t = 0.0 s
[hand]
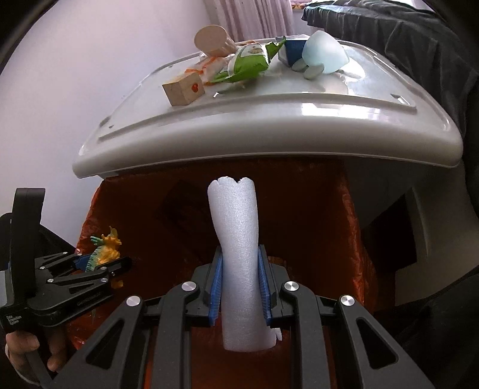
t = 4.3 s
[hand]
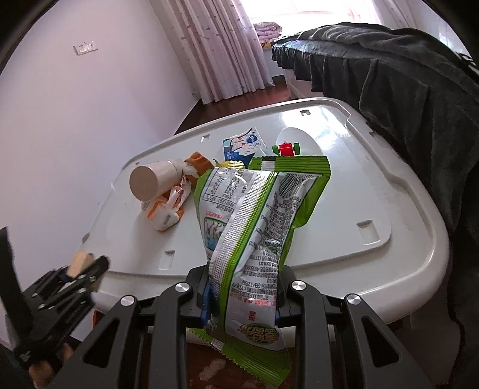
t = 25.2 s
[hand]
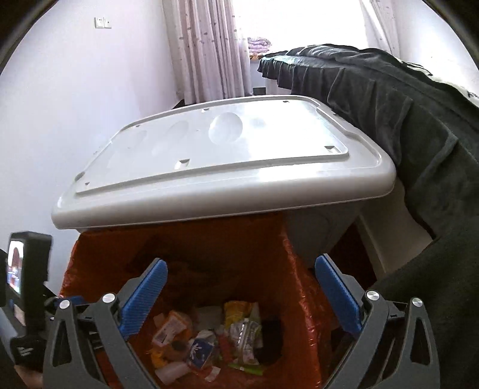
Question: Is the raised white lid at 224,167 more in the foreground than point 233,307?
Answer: yes

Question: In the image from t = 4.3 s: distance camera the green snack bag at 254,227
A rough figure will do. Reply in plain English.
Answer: Looks like 86mm.

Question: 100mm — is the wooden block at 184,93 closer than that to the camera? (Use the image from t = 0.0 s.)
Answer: no

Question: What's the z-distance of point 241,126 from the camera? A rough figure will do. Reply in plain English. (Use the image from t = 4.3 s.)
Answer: Depth: 383mm.

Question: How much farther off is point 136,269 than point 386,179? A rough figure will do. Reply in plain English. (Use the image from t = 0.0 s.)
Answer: Roughly 120mm.

